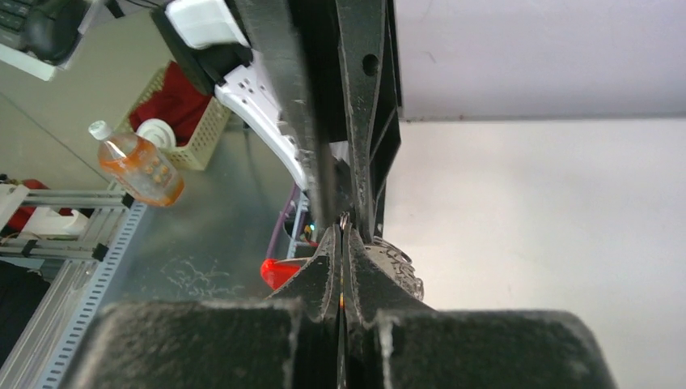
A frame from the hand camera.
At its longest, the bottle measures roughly 19.7 cm.
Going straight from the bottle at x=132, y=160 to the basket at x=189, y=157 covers 12.5 cm.
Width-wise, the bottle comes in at 9.0 cm.
